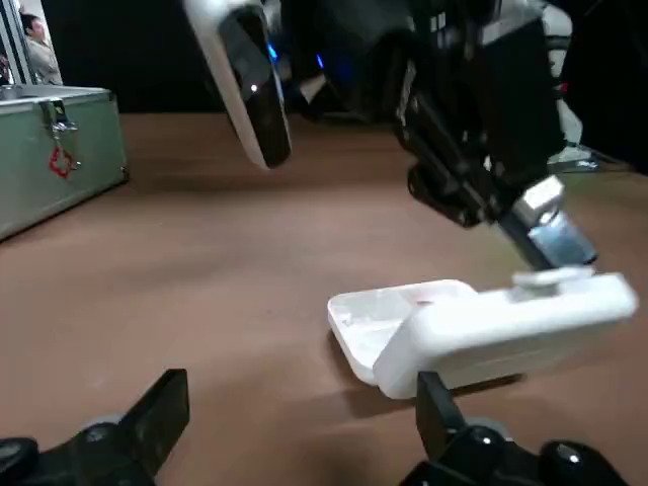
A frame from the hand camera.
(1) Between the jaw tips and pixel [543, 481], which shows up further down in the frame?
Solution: Pixel [543, 481]
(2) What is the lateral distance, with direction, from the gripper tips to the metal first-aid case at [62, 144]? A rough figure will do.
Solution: Left by 0.28 m
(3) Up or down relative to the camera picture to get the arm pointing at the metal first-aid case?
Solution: Up
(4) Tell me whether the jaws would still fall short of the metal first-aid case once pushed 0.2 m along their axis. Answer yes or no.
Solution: Yes
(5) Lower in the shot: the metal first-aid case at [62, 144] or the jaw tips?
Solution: The jaw tips
